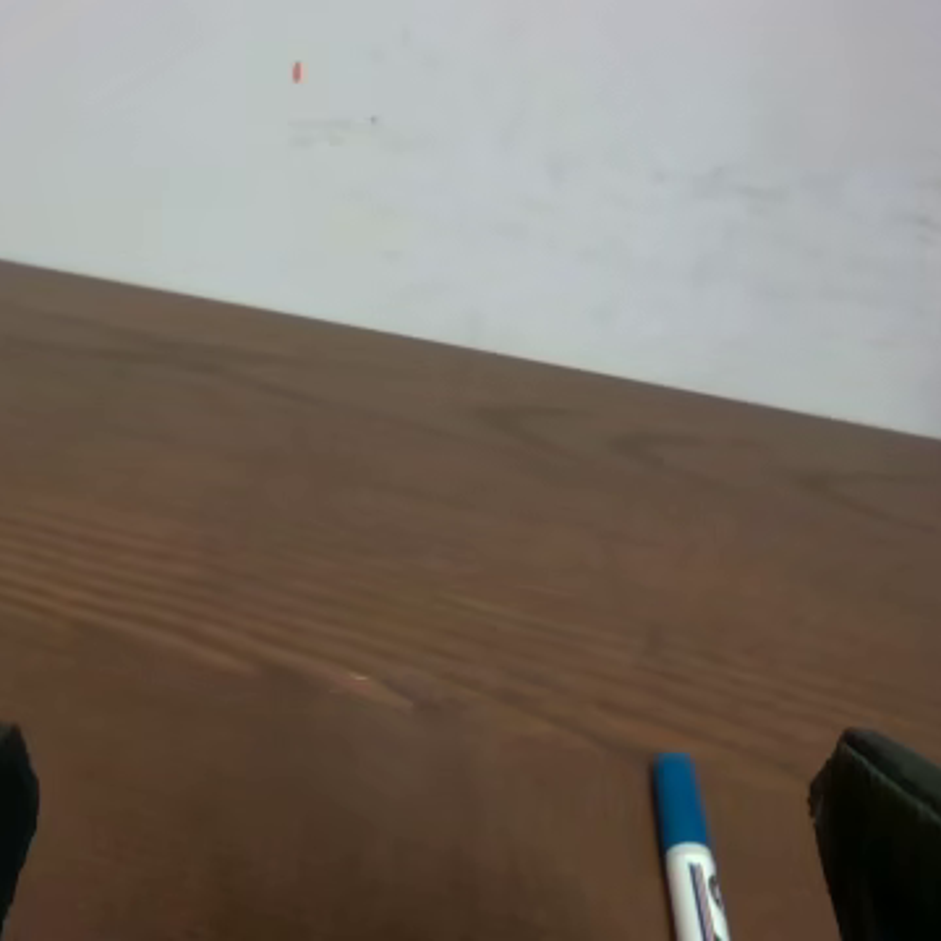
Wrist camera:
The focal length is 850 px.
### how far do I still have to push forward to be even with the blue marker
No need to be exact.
about 12cm

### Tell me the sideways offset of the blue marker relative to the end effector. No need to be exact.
9cm to the right

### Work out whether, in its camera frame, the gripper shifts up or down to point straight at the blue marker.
down

